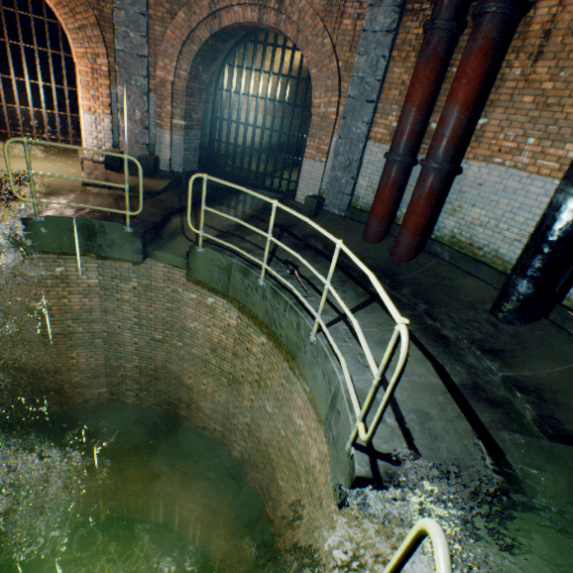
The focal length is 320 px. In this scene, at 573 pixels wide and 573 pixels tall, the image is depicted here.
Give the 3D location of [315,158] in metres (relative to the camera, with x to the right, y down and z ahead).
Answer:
(0.70, -3.07, 7.45)

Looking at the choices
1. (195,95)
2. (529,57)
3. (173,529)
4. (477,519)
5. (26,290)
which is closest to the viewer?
(477,519)

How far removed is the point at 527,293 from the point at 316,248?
11.8 feet

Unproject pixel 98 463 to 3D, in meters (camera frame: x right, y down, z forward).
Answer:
(-5.38, 5.05, 9.32)

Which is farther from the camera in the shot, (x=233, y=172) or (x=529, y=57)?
(x=233, y=172)

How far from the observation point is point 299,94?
18121mm

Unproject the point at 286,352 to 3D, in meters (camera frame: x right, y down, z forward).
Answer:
(0.01, 1.09, 5.34)

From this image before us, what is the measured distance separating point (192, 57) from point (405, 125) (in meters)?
5.36

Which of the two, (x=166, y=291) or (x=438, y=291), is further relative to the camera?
(x=166, y=291)

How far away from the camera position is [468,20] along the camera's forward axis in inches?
201

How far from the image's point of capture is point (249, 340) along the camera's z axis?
615 centimetres

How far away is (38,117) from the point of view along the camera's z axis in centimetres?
1628

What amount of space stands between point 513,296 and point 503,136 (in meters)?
2.65

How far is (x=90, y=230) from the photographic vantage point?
5.79 m

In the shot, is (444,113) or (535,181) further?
(444,113)

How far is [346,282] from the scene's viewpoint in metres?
5.39

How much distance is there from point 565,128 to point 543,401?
12.3 feet

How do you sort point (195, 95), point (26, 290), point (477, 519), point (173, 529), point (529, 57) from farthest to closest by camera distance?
point (173, 529) > point (195, 95) > point (26, 290) > point (529, 57) > point (477, 519)

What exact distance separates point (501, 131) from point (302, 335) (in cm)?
462

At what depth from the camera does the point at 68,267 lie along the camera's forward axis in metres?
6.31

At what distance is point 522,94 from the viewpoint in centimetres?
471

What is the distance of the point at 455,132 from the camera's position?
5.01 meters

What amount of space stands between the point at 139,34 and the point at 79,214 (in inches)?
178
